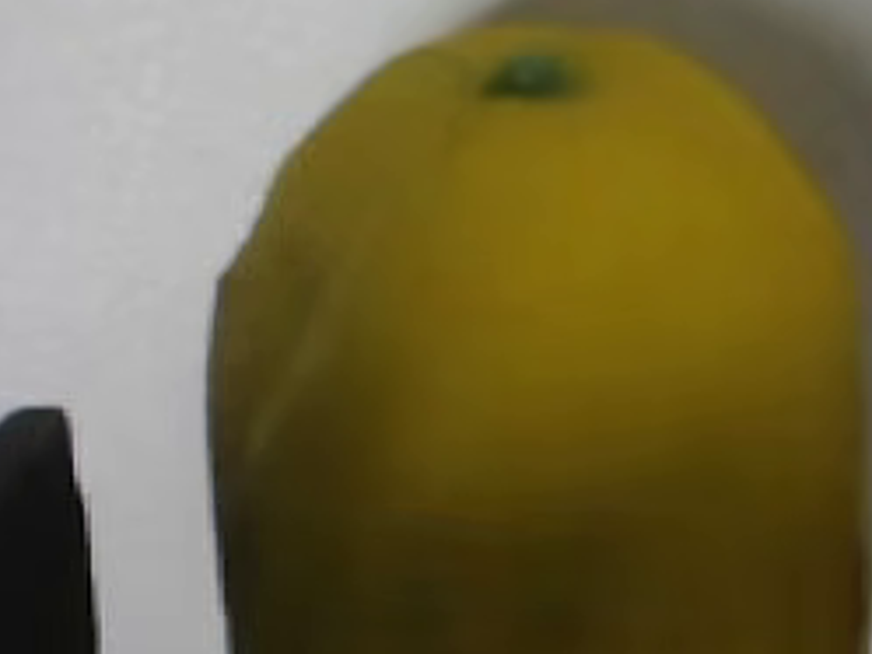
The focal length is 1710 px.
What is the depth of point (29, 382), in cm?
15.8
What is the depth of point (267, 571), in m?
0.11
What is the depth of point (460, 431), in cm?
9.9
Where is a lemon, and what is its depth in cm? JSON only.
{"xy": [541, 505], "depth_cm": 9.9}
